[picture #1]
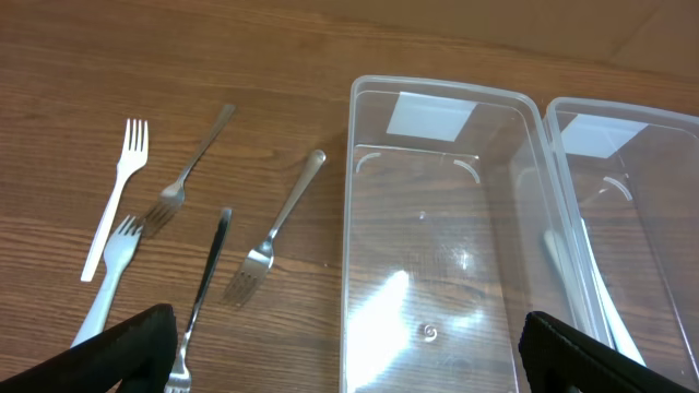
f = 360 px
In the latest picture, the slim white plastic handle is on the left.
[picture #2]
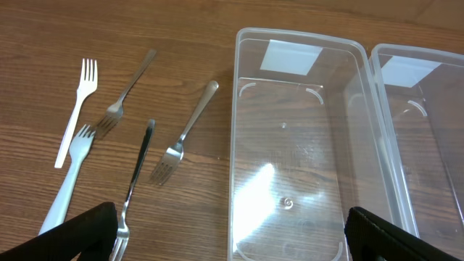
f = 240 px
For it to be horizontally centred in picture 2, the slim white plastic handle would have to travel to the right.
